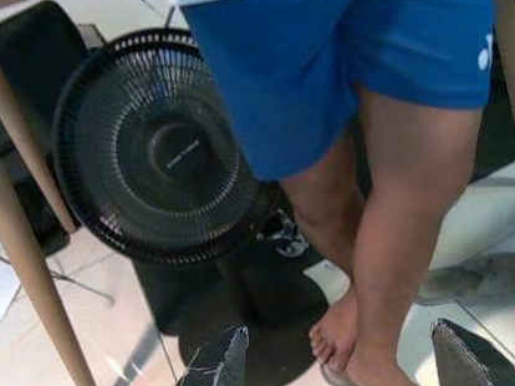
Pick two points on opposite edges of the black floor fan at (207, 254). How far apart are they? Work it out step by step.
True span ≈ 59.5 cm
Opposite edges: (93, 55), (282, 385)
Span in the image = √((282 - 93)² + (385 - 55)²) = 380 px
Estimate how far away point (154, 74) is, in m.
0.667
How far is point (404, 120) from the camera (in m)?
0.517
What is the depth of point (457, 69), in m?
0.485
